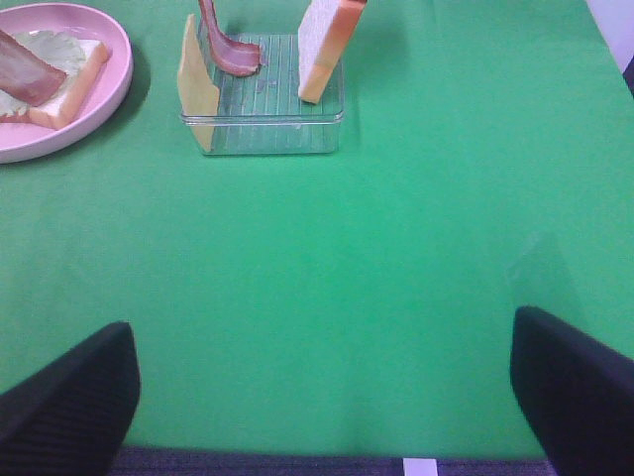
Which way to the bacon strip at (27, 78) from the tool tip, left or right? Confirmed: left.
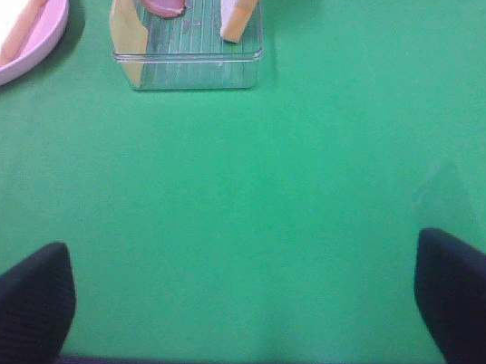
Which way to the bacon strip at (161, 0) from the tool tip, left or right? Confirmed: left.
